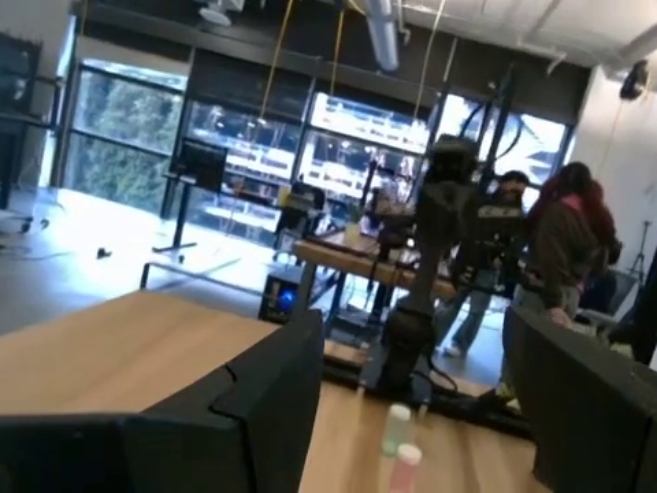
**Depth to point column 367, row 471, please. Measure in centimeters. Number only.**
54.2

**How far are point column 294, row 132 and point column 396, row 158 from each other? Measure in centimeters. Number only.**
103.8

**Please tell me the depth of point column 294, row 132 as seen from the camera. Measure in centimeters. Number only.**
446.7

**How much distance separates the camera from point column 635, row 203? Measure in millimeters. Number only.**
4203

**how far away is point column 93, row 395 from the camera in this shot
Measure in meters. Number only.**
0.323

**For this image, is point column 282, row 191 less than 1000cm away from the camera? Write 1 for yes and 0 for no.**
1

